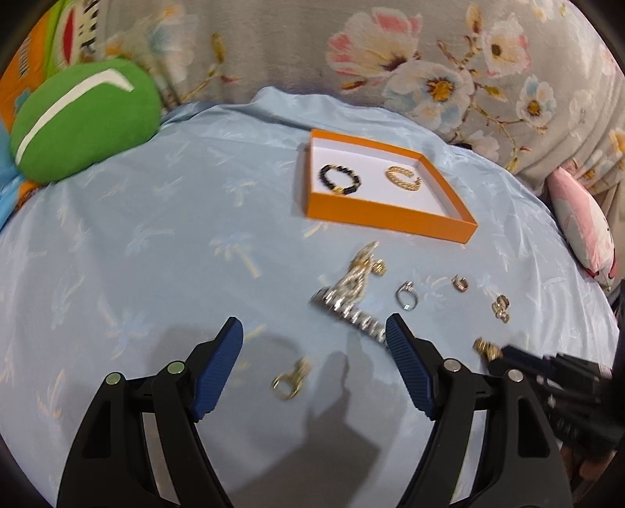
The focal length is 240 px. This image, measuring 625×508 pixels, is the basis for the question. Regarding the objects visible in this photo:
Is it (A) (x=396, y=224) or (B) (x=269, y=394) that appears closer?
(B) (x=269, y=394)

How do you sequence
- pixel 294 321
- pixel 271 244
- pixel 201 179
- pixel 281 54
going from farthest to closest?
pixel 281 54
pixel 201 179
pixel 271 244
pixel 294 321

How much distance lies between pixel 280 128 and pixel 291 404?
0.41m

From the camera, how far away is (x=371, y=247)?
0.20 meters

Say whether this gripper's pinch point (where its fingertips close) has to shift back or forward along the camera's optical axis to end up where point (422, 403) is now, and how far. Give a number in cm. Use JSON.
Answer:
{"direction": "back", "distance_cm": 6.6}

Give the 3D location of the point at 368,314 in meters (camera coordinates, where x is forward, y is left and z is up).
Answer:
(0.168, -0.041, -0.044)

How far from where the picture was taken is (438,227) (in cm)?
24.2

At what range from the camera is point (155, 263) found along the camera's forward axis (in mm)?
163

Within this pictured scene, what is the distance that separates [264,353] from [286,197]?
171 millimetres

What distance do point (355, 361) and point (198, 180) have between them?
9.87 inches

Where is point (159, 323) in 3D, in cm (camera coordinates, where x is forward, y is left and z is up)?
(13.0, 10.0, -4.6)

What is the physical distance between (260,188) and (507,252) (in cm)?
35.6

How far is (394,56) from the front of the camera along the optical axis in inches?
13.29

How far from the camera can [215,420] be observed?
3.88 inches

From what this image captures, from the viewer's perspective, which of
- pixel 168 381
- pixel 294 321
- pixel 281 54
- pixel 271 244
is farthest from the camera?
pixel 281 54

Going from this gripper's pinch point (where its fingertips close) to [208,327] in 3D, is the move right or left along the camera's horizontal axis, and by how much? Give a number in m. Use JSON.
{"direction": "left", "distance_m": 0.066}

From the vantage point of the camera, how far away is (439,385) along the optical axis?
0.07 meters

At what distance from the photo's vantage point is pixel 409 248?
0.23 metres

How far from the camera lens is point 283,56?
35.2 centimetres

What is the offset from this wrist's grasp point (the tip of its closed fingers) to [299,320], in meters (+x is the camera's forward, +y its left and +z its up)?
(0.025, 0.008, -0.009)

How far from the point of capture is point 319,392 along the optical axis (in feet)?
0.40

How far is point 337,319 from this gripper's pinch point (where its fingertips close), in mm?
36

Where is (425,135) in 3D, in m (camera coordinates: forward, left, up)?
(0.414, -0.235, 0.246)

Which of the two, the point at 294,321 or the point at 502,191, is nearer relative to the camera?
the point at 294,321

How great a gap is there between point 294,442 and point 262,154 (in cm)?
34.0

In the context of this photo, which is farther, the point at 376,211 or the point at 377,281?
the point at 376,211

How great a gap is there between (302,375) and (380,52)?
53.0 centimetres
